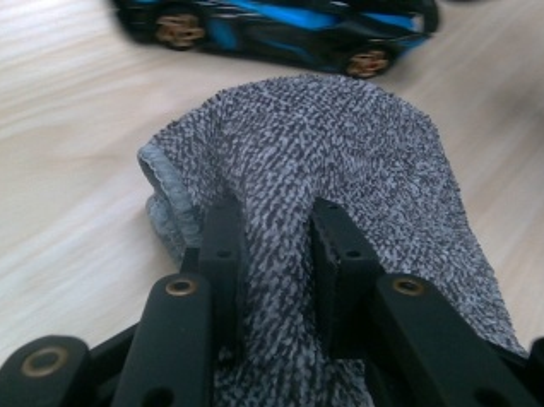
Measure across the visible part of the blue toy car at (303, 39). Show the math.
Real size ≈ 12.8 cm
Edges: (136, 39), (426, 39)
Size in the image = 426 - 136 = 290 px
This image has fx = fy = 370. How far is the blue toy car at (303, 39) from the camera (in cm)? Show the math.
Depth = focal length * real size / size in the image = 370 * 12.8 / 290 = 16.3 cm
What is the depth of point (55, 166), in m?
0.13
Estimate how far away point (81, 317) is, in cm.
11.1
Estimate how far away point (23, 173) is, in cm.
12.3
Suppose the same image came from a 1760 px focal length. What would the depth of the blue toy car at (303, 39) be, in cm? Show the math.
Depth = focal length * real size / size in the image = 1760 * 12.8 / 290 = 77.7 cm
